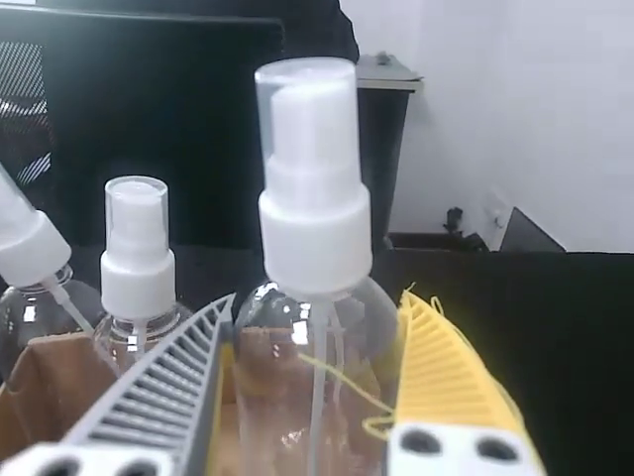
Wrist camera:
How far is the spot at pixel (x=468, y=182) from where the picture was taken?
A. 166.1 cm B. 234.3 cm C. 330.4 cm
A
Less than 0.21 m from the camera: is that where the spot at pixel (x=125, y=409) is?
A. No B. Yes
B
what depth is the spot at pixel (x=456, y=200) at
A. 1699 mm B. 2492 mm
A
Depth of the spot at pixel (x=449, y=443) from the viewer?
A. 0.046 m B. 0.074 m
B
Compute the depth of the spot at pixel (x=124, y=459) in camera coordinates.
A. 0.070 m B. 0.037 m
A
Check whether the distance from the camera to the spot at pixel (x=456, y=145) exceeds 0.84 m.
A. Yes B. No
A
